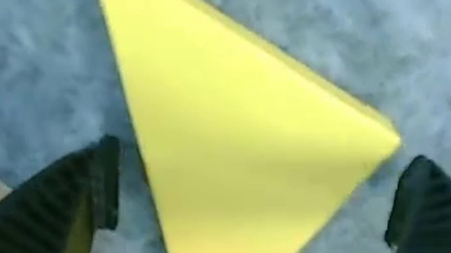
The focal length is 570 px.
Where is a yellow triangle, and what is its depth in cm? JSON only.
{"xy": [258, 148], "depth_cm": 10.9}
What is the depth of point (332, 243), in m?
0.128
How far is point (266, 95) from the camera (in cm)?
10.5
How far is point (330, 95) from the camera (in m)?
0.104
